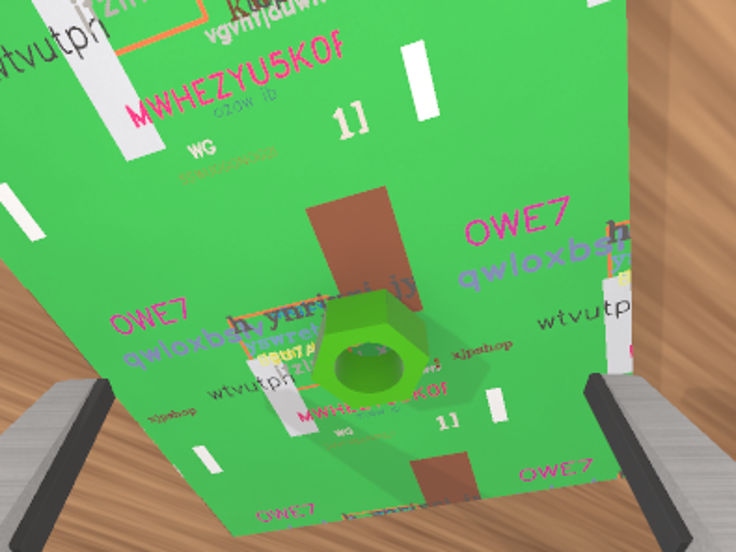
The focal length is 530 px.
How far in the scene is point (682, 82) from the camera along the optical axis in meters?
0.12

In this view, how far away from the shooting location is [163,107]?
0.347 ft

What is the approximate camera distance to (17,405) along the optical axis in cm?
17.2

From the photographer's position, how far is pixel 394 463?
0.17m

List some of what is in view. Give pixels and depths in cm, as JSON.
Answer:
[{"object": "book", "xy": [293, 189], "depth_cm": 11.6}, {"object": "nut", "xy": [369, 372], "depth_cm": 13.8}]

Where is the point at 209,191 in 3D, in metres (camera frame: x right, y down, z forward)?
(-0.035, -0.018, 0.116)

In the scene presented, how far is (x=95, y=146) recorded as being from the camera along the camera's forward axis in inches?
4.34

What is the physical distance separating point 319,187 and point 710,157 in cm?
8.9

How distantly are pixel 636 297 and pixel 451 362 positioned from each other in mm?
53

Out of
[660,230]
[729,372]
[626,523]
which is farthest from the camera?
[626,523]

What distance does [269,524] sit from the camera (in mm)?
190

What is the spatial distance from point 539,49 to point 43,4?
0.296ft

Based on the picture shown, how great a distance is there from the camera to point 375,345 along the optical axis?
0.462 ft

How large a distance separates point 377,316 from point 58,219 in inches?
3.01

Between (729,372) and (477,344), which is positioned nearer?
(477,344)

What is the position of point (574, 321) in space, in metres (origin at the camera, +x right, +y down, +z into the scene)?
(0.052, 0.012, 0.136)

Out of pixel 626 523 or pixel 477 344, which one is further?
pixel 626 523

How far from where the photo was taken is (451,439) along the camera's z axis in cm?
16.2
